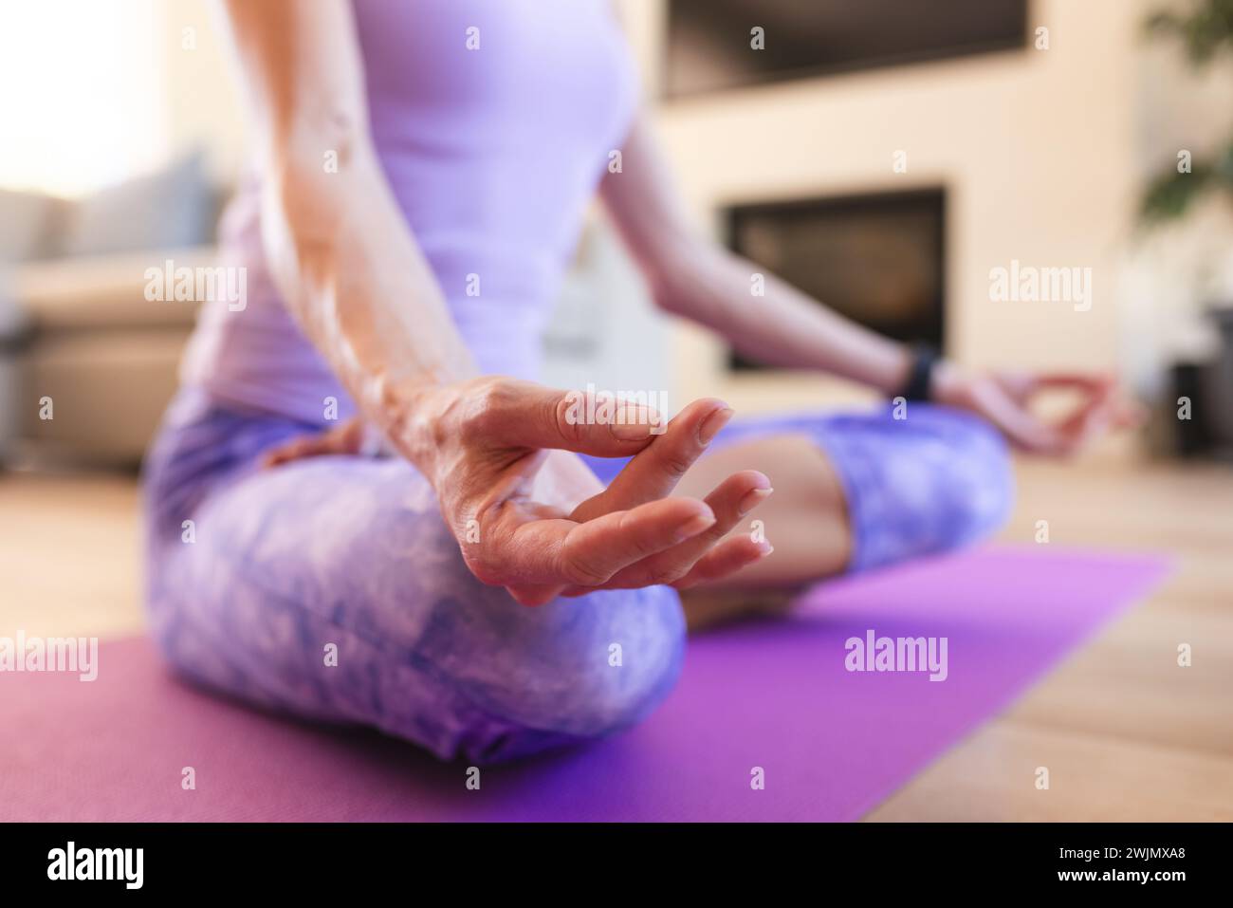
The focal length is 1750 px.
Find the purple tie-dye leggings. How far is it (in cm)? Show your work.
Location: (428, 624)
Opposite edges: (151, 606), (1002, 520)
Span in the image = √((1002 - 151)² + (606 - 520)²) = 855 px
Real span ≈ 65.0 cm
Distance = focal length · real span / span in the image = 1750 · 65.0 / 855 = 133.0 cm
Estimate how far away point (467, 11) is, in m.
1.477
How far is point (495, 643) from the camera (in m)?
1.214
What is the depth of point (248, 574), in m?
1.378
